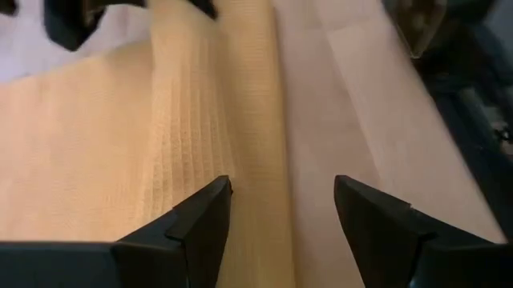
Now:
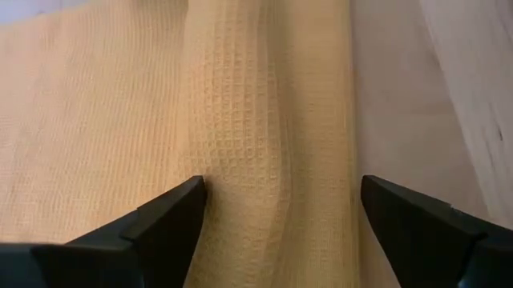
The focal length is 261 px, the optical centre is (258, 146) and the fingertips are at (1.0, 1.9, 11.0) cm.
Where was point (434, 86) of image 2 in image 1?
[346, 113]
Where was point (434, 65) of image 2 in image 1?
[345, 97]
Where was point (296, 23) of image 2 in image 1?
[238, 75]
